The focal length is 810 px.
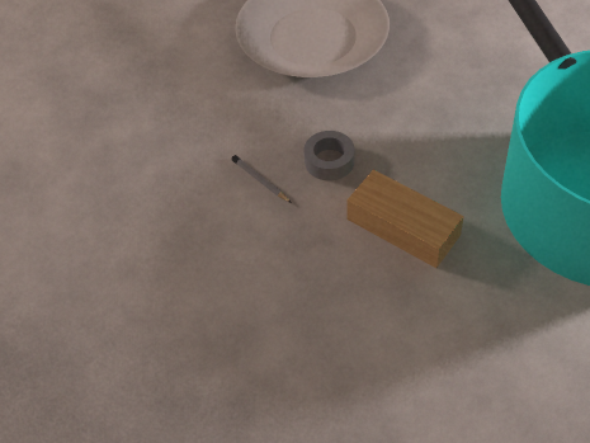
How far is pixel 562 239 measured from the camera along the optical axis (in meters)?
0.70

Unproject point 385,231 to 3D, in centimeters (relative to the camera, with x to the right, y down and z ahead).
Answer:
(8.5, 1.0, 76.6)

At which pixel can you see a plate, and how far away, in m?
(312, 26), 0.960 m

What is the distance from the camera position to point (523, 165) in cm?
69.8

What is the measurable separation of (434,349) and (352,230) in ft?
0.48

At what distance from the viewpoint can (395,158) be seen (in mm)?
837

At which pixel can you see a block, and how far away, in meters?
(405, 217), 0.752 meters

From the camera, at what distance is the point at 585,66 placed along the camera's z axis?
0.77m

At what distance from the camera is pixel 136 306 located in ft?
2.47

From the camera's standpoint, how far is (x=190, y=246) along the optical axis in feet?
2.58

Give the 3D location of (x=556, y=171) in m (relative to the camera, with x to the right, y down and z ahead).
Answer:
(0.266, -0.050, 0.809)

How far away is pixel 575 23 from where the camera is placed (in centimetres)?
94.4

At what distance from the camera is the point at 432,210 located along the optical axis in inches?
29.75
